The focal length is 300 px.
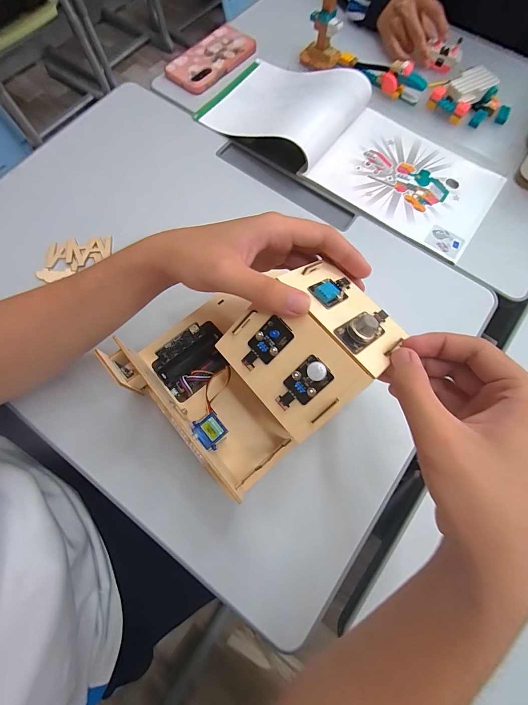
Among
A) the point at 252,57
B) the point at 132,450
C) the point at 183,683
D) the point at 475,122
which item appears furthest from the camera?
the point at 183,683

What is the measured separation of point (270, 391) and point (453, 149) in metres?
0.528

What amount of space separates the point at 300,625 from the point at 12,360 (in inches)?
15.00

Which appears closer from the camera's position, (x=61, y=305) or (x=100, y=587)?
(x=61, y=305)

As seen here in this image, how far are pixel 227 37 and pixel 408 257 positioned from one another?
50.5cm

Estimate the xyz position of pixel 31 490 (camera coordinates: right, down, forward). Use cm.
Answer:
(-27.5, 16.3, 35.8)

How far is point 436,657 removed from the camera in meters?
0.166

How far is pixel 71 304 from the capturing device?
0.270 meters

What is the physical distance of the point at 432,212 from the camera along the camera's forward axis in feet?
1.454

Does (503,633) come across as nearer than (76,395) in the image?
Yes

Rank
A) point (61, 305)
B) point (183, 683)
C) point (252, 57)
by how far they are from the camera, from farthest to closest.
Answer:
point (183, 683), point (252, 57), point (61, 305)

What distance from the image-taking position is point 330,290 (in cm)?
22.8

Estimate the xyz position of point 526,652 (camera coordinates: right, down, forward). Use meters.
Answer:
(0.360, 0.411, 0.415)

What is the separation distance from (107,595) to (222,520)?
0.223 metres

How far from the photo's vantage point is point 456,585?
0.174m

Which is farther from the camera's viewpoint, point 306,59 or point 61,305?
point 306,59

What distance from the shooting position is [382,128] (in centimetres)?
48.4

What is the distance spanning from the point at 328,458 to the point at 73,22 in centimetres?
158.1

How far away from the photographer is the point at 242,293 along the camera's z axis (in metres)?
0.213

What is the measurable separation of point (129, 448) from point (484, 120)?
28.26 inches

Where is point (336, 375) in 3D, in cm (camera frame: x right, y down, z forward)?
(5.0, 1.6, 21.0)

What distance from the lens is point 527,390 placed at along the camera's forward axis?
0.567 ft

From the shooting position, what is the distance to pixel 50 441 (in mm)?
346
